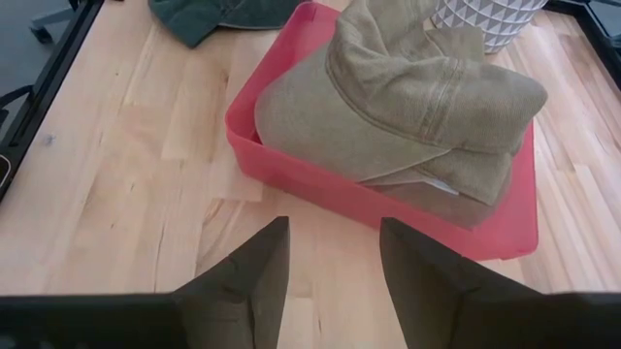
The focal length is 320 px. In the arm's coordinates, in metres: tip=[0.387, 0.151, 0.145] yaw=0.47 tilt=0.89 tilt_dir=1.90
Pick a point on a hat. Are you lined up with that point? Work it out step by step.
Hat: at (384, 107)
Going straight down, the gripper lands at: (288, 299)
Offset right in the image: about 0.049 m
Offset up in the image: about 0.108 m
Image right, in the arm's axes = (cos(yaw), sin(yaw)) = (cos(0.47), sin(0.47)) = (0.892, 0.453)
Image up, in the arm's axes = (-sin(yaw), cos(yaw)) = (-0.453, 0.892)
Move = offset right * image right + offset up * image up = 0.049 * (0.892, 0.453) + 0.108 * (-0.453, 0.892) = (-0.005, 0.119) m
New position = tip + move = (0.387, 0.151) + (-0.005, 0.119) = (0.382, 0.270) m
Distance to move = sqrt((-0.005)^2 + 0.119^2) = 0.119 m
Lined up (within 0.02 m)? 0.119 >= 0.02, so no
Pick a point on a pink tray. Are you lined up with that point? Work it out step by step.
Pink tray: at (359, 206)
Going straight down, the gripper lands at: (288, 299)
Offset right in the image: about 0.053 m
Offset up in the image: about 0.069 m
Image right, in the arm's axes = (cos(yaw), sin(yaw)) = (cos(0.47), sin(0.47)) = (0.892, 0.453)
Image up, in the arm's axes = (-sin(yaw), cos(yaw)) = (-0.453, 0.892)
Move = offset right * image right + offset up * image up = 0.053 * (0.892, 0.453) + 0.069 * (-0.453, 0.892) = (0.016, 0.086) m
New position = tip + move = (0.387, 0.151) + (0.016, 0.086) = (0.403, 0.237) m
Distance to move = sqrt(0.016^2 + 0.086^2) = 0.087 m
Lined up (within 0.02 m)? 0.087 >= 0.02, so no
